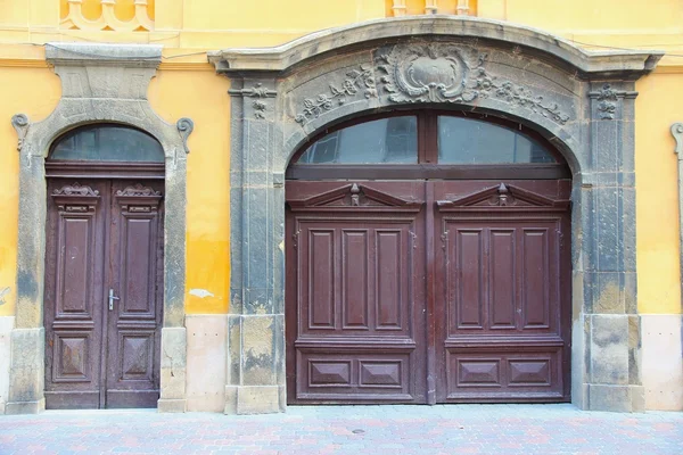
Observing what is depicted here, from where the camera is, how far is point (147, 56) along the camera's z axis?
6961 mm

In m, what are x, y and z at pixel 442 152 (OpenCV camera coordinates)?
(1.12, -0.83, 7.46)

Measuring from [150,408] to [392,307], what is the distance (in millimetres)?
2804

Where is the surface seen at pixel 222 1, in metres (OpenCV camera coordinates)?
(-1.27, -2.42, 7.15)

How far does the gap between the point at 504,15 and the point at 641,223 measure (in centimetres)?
265

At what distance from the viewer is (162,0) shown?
7.19m

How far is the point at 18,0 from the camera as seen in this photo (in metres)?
7.09

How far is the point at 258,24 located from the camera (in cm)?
714

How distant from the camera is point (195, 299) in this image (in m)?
6.98

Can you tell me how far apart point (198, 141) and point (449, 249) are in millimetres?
2943

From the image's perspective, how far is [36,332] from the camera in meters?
6.88

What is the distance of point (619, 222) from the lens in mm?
7016

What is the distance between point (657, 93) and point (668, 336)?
2559 mm

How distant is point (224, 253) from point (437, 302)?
2.37 meters

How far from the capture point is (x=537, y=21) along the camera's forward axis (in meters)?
7.18

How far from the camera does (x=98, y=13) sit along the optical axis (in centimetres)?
722

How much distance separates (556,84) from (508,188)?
3.96 ft

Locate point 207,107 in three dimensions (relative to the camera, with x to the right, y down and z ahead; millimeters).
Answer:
(-1412, -1268, 7062)
